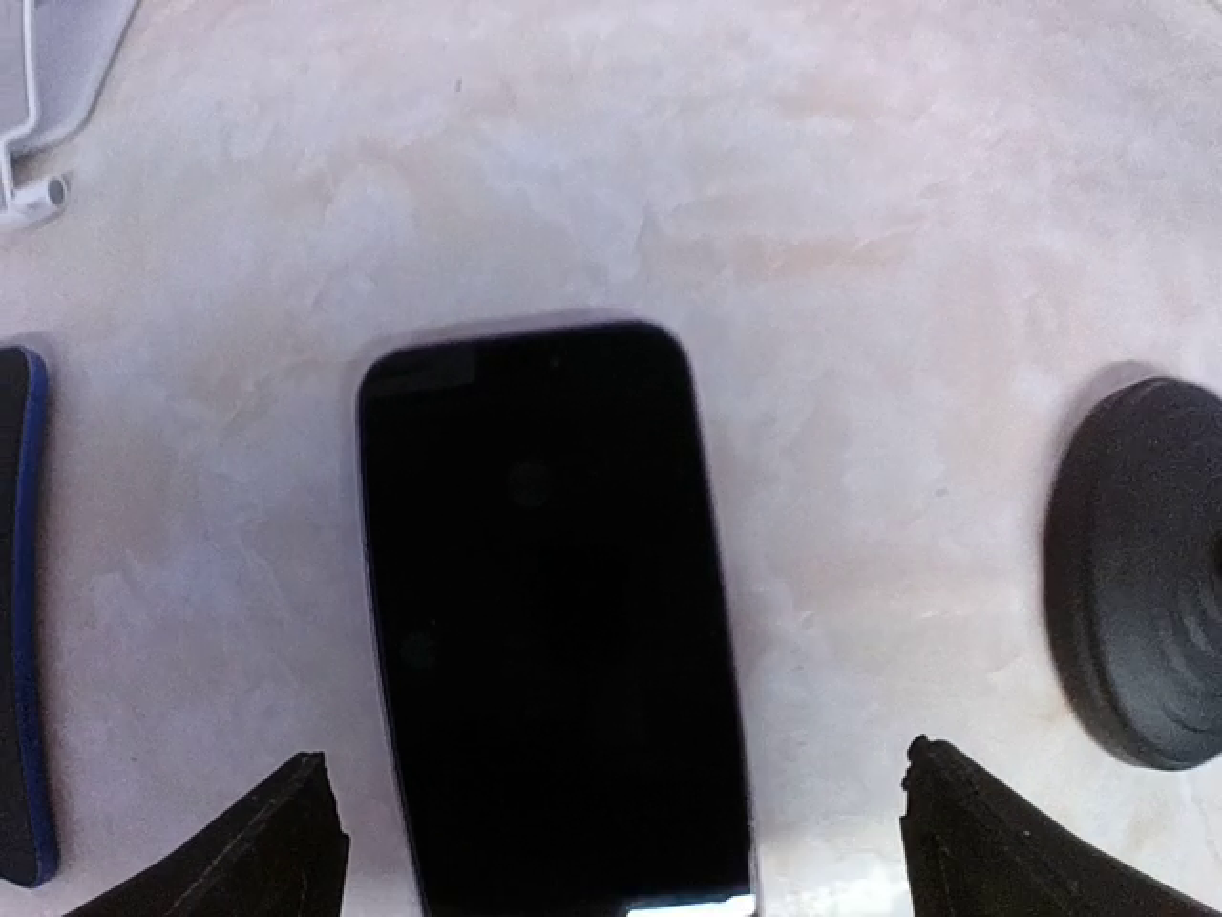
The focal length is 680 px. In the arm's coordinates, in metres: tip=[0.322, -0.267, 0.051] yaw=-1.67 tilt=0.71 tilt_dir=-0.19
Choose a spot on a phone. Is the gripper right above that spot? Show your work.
Phone: pixel (541, 539)
Where the gripper would land: (608, 758)
Gap right in the image ~ -0.012 m
Gap up in the image ~ 0.044 m
Image right, in the arm's axes = (cos(yaw), sin(yaw)) = (cos(-1.67), sin(-1.67)) = (-0.099, -0.995)
Image up, in the arm's axes = (-sin(yaw), cos(yaw)) = (0.995, -0.099)
Move = gap right * image right + gap up * image up = -0.012 * (-0.099, -0.995) + 0.044 * (0.995, -0.099) = (0.045, 0.008) m
Target = tip + move = (0.322, -0.267) + (0.045, 0.008) = (0.367, -0.259) m
Length of the move = sqrt(0.045**2 + 0.008**2) = 0.046 m
Lined up (within 0.02 m)? 0.046 >= 0.02, so no
